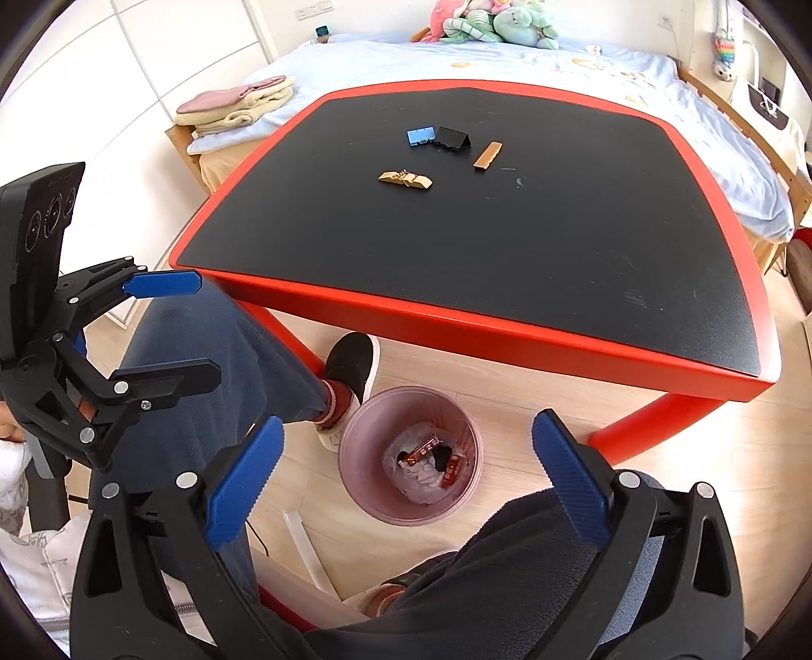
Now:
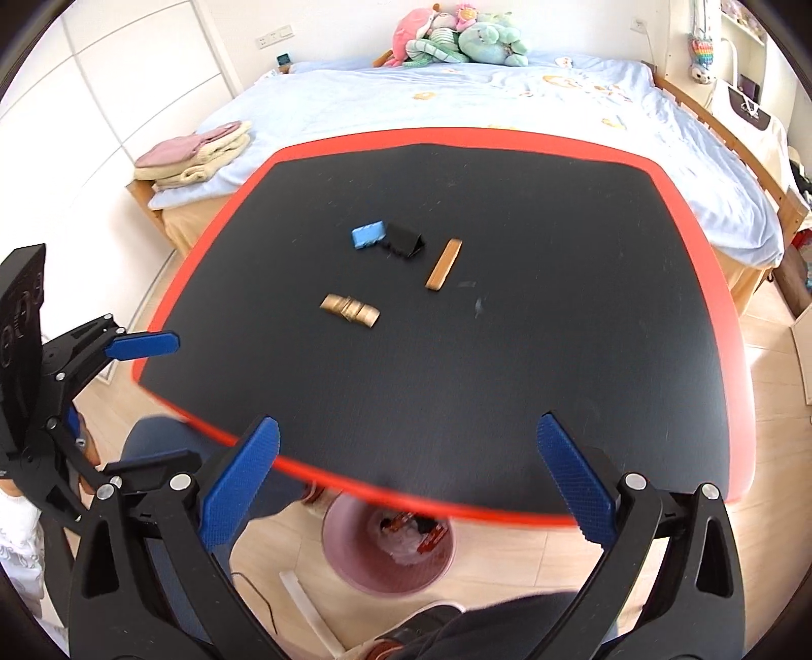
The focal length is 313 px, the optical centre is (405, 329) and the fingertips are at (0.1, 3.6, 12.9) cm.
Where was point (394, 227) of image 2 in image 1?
[445, 129]
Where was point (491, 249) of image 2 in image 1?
[527, 151]
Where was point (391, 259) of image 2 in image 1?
[441, 152]
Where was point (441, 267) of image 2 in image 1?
[486, 156]
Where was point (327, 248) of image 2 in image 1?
[381, 148]
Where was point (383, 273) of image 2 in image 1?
[435, 160]
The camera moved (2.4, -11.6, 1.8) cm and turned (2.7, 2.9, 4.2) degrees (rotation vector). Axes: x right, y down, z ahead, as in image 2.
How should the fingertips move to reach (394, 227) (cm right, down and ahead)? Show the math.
In image 1: (445, 129)
Lens distortion: too large to triangulate
Estimated depth ≈ 30.1 cm
Right of the camera ≈ -1.1 cm
Down from the camera ≈ -10.2 cm
From the fingertips = (right, down, depth) − fingertips = (-1.1, -10.2, 30.1) − (0.1, 3.6, 12.9) = (-1.2, -13.8, 17.2) cm
Would the fingertips close on that exact spot? no
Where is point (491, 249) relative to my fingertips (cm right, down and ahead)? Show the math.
In image 1: (527, 151)
Lens distortion: too large to triangulate
Estimated depth ≈ 28.6 cm
Right of the camera ≈ 8.2 cm
Down from the camera ≈ -7.7 cm
From the fingertips = (right, down, depth) − fingertips = (8.2, -7.7, 28.6) − (0.1, 3.6, 12.9) = (8.1, -11.3, 15.7) cm
Would the fingertips close on that exact spot? no
